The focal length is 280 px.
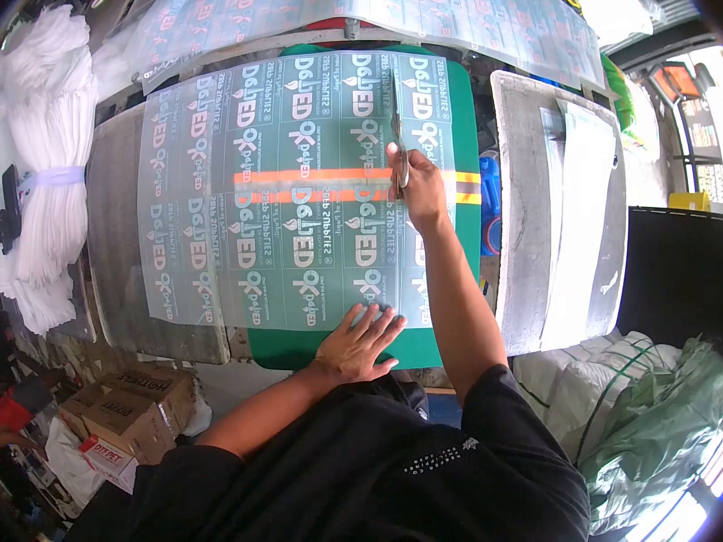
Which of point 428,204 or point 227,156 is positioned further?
point 227,156

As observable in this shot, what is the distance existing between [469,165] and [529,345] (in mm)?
372

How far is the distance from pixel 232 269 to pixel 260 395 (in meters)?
0.214

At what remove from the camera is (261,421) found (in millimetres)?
304

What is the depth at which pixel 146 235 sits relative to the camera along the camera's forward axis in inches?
16.46

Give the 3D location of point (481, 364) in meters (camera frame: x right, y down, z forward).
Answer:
(0.146, 0.114, 0.303)

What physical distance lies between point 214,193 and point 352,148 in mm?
240

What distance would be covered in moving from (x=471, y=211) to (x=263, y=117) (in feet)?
1.241

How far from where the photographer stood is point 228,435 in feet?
0.854

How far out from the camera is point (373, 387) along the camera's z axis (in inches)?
20.38

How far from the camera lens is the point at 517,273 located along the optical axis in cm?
44.9

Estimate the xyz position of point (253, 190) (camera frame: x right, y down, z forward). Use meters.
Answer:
(-0.173, -0.129, 0.408)

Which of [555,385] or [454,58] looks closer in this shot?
[454,58]

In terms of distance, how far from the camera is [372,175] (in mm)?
411

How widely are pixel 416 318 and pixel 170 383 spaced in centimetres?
152.4

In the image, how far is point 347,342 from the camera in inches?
16.91

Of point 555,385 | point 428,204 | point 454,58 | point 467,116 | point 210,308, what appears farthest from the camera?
point 555,385

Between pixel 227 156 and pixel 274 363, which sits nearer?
pixel 227 156

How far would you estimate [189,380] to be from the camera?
1.326 metres

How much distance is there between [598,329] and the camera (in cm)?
48.5

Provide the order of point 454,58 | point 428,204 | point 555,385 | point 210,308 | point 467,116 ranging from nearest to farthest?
point 428,204
point 467,116
point 210,308
point 454,58
point 555,385

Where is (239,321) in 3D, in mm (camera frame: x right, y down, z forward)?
(-214, 90, 453)

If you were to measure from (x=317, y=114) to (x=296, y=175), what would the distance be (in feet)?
0.352
